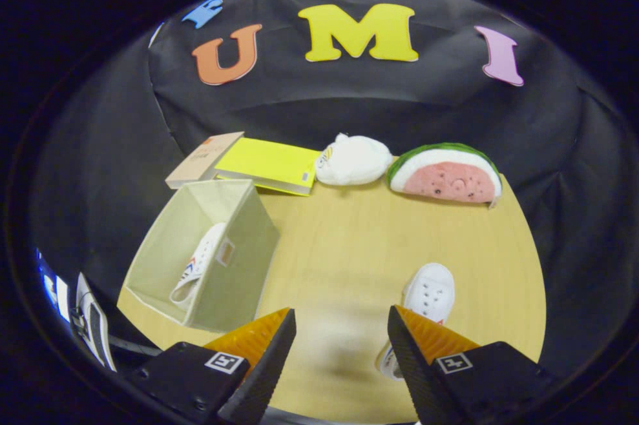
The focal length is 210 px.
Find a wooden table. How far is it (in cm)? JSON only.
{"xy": [345, 247], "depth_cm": 41.3}
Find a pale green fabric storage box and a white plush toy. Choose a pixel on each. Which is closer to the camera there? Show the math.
Pale green fabric storage box: at (248, 259), depth: about 30.9 cm
White plush toy: at (351, 160), depth: about 45.0 cm
Compare the depths: 30.9 < 45.0
Closer to the camera: pale green fabric storage box
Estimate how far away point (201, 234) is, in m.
0.395
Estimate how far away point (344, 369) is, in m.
0.250
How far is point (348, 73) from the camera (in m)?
0.454
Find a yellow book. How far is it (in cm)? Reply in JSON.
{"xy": [266, 164], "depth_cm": 49.6}
